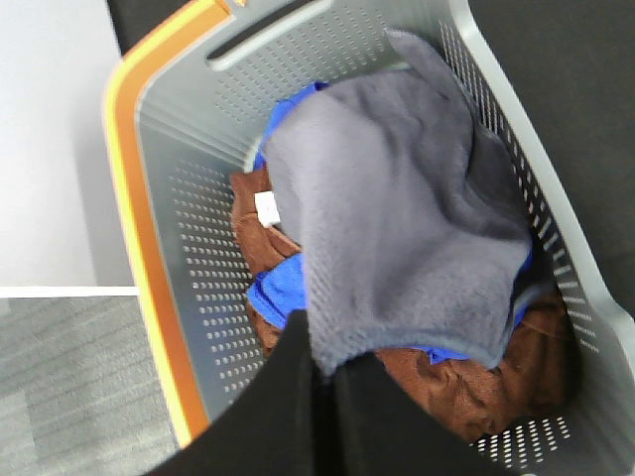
[request] Need depth of the point at x=622, y=127 from the camera.
[reply] about 41.7 cm
[request] Is it more than 20 cm from the camera to the point at x=242, y=317? (Y/N)
[reply] Y
[request] How far is the point at x=82, y=312 from me, looking through this camera?
[reply] about 149.0 cm
[request] The point at x=56, y=303 and the point at x=515, y=103: which is further from the camera?
[reply] the point at x=56, y=303
